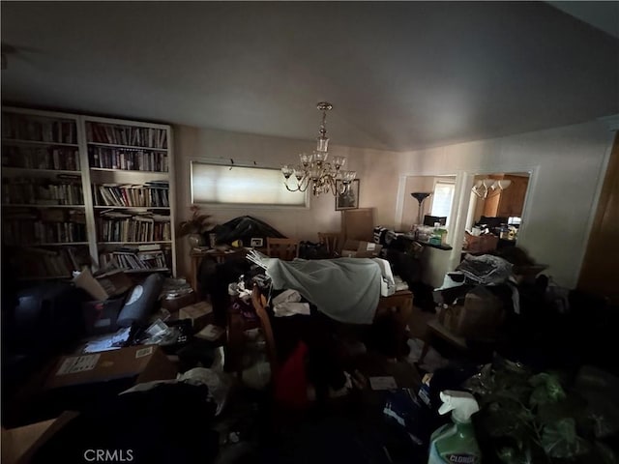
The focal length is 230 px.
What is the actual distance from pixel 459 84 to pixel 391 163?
191 cm

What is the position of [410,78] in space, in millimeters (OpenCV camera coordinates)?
(573, -869, 1315)

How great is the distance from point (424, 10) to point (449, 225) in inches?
78.2

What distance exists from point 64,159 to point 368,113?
1926 millimetres

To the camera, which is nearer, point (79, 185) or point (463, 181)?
point (79, 185)

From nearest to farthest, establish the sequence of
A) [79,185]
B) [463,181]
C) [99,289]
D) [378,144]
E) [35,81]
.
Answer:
[35,81] → [79,185] → [99,289] → [463,181] → [378,144]

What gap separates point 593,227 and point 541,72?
1020mm

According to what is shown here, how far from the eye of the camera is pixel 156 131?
7.05 ft

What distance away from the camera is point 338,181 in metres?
2.04

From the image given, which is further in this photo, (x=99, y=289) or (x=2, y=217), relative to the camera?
(x=99, y=289)

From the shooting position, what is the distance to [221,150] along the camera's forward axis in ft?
8.32

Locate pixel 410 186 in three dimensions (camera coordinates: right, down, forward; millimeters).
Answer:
(1346, -612, 3090)

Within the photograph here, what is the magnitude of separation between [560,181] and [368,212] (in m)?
1.88

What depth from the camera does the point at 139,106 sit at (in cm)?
184

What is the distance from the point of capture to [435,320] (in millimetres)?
1600

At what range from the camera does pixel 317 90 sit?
1.54 m

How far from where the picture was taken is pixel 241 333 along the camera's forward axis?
135 centimetres

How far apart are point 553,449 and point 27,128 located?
134 centimetres

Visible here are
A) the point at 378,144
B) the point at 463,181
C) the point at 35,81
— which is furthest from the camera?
the point at 378,144

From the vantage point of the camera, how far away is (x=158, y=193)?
2205 mm

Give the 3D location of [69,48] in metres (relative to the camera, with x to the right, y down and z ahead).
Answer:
(-1.15, -0.88, 1.11)

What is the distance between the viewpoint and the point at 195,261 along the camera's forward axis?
2369 millimetres

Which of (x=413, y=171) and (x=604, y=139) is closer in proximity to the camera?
(x=604, y=139)
